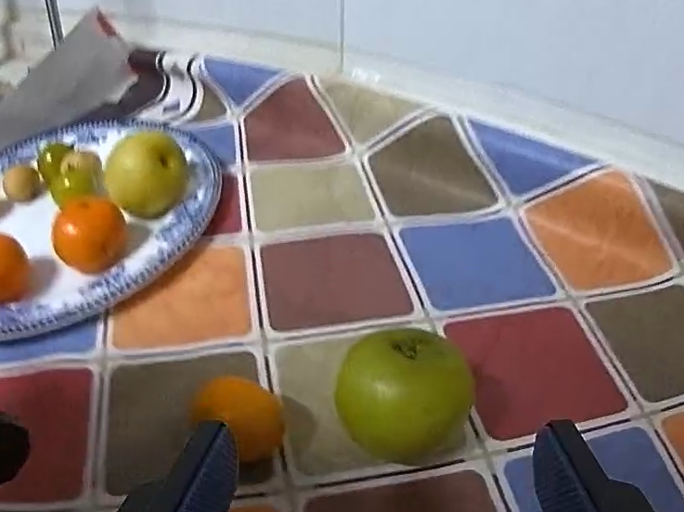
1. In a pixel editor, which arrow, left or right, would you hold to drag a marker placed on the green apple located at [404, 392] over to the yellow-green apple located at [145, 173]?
left
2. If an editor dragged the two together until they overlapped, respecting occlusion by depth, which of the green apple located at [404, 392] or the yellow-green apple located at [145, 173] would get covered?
the yellow-green apple
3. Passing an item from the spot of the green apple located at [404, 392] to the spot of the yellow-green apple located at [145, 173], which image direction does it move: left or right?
left
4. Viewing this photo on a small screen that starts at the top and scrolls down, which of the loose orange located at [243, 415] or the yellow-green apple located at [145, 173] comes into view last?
the loose orange
